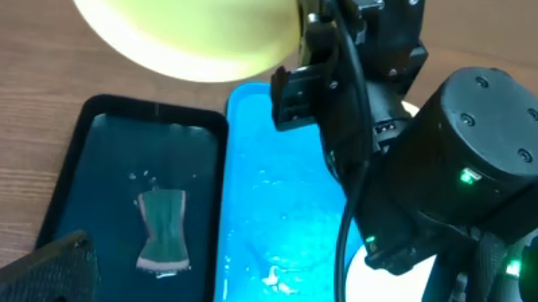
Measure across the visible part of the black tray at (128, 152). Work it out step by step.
True size ~ 18.7 cm
Edge pixels: (51, 202), (218, 216)
Apparent size = sqrt((218 - 51)**2 + (216 - 202)**2) = 168 px
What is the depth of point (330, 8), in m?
0.24
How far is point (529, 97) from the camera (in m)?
0.19
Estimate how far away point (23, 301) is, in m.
0.07
